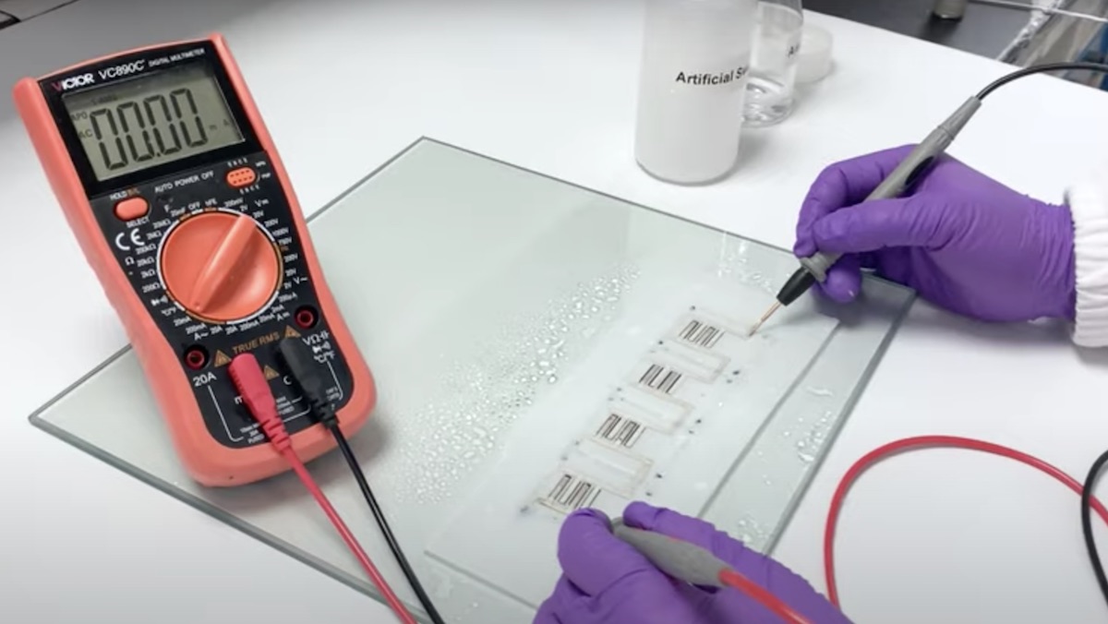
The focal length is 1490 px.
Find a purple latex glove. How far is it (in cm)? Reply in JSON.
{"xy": [943, 238], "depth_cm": 67.6}
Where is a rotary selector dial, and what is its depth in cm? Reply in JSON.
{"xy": [221, 266], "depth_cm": 59.7}
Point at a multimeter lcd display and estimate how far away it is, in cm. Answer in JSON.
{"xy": [150, 121], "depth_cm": 61.2}
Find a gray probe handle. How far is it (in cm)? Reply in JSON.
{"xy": [904, 174], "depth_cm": 70.1}
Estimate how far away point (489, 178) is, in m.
0.781
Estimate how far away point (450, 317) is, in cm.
68.1
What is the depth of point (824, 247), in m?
0.680
